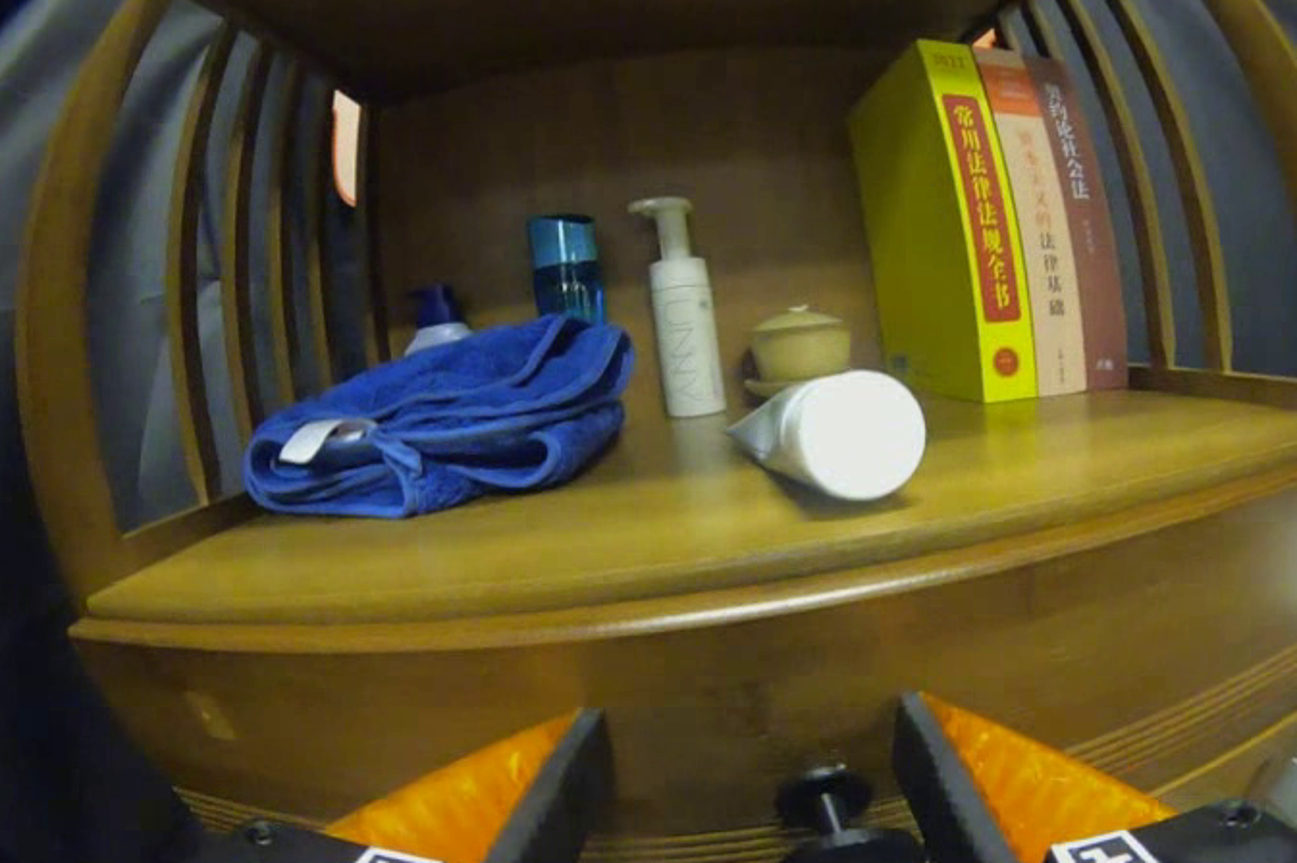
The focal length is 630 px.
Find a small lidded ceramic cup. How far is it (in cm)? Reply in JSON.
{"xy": [800, 339], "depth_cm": 41.6}
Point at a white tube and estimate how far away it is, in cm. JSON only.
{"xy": [835, 432], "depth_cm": 16.5}
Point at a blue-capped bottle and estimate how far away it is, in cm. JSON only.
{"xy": [565, 264], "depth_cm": 41.4}
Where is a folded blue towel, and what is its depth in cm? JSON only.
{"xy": [448, 415], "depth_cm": 24.3}
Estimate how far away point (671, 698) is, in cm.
14.0
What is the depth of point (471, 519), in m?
0.21
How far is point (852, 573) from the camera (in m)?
0.15
